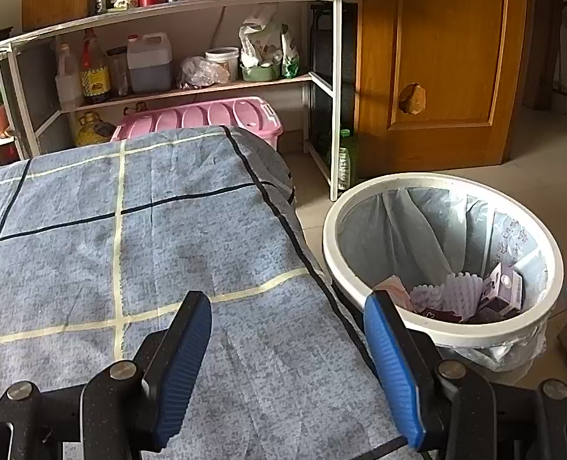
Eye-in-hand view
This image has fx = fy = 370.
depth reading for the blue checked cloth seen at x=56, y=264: 30.4 cm.
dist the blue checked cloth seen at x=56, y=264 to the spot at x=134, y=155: 22.7 cm.
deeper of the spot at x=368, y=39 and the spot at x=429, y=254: The spot at x=368, y=39.
